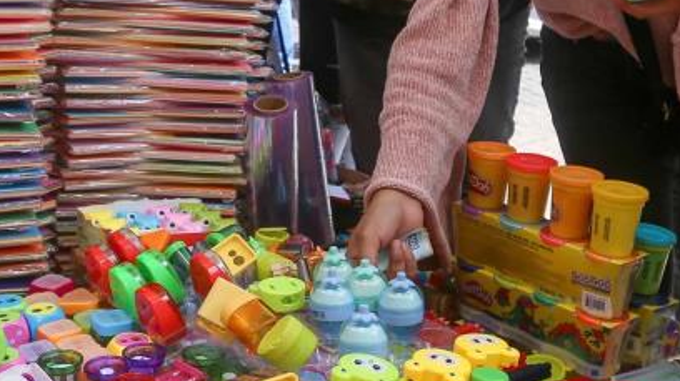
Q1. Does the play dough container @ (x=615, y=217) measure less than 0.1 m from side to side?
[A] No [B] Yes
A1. B

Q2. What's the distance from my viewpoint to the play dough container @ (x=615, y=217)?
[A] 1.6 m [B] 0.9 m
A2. A

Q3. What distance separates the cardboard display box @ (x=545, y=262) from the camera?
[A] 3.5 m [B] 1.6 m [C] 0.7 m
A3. B

